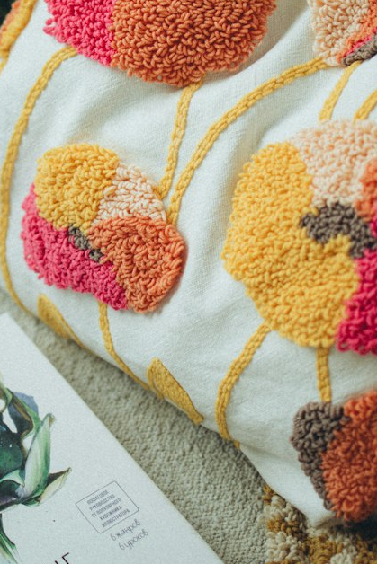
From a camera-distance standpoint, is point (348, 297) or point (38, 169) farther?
point (38, 169)

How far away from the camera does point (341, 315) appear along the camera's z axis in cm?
59

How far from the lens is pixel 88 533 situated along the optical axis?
2.11ft

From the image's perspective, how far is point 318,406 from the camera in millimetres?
606

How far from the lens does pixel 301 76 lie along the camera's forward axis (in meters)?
0.66

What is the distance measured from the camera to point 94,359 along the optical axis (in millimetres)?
765

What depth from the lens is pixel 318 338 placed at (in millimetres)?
595

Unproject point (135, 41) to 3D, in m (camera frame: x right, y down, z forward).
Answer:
(-0.04, -0.16, 0.65)

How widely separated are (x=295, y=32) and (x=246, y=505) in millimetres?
326

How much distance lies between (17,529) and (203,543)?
0.12 meters

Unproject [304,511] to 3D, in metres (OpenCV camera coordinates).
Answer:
(0.07, 0.15, 0.66)

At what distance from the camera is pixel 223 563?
649 mm

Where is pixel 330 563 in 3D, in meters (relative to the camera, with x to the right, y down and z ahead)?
(0.09, 0.17, 0.64)

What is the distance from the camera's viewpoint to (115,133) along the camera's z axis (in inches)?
26.9

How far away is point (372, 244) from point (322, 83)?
0.44ft

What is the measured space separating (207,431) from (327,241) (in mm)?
203

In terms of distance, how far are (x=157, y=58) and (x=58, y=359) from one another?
0.82ft

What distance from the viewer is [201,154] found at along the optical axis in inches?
25.7

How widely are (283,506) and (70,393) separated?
165mm
